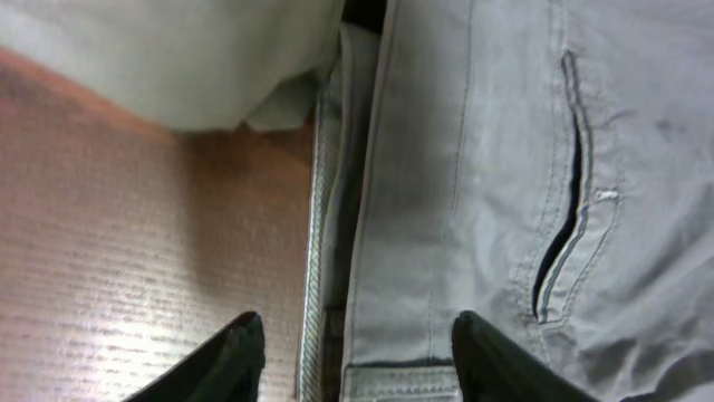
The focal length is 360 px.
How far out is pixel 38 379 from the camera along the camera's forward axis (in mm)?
125

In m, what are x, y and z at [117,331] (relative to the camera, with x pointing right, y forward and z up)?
(-0.090, 0.133, -0.048)

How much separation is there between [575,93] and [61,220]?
0.209m

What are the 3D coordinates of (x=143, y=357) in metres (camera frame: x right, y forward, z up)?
(-0.082, 0.136, -0.059)

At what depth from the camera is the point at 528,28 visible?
0.488ft

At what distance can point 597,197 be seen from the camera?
0.527 feet

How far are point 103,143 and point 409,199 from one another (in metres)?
0.111

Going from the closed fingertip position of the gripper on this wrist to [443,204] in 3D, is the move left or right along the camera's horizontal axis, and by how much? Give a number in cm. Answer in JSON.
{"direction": "right", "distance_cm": 3.2}

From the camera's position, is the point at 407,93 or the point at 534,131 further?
the point at 534,131

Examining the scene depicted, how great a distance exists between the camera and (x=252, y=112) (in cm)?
12.6

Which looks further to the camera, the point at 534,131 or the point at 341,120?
the point at 534,131

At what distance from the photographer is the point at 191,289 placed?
141 millimetres

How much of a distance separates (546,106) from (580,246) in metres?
0.064

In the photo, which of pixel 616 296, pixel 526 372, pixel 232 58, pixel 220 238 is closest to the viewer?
pixel 526 372

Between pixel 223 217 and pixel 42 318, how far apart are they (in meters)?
0.069

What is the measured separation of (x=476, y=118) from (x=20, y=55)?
0.515ft

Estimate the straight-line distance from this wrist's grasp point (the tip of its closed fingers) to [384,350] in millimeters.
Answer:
38

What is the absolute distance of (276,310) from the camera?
15.3 cm

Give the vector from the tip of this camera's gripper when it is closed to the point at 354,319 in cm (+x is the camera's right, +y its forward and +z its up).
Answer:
(-0.1, 2.7, -0.6)

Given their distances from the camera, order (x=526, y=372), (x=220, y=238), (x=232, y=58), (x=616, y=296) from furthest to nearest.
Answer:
(x=616, y=296)
(x=220, y=238)
(x=232, y=58)
(x=526, y=372)

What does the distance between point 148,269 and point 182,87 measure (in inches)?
2.73

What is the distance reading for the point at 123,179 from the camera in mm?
131

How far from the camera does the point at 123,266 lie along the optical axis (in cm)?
13.2

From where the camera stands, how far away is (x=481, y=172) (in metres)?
0.137

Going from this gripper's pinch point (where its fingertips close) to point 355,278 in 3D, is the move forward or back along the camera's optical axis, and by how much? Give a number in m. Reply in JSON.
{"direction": "forward", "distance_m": 0.027}

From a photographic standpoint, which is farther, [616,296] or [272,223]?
[616,296]

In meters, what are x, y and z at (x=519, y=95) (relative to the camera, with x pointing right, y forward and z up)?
(0.065, 0.146, 0.043)
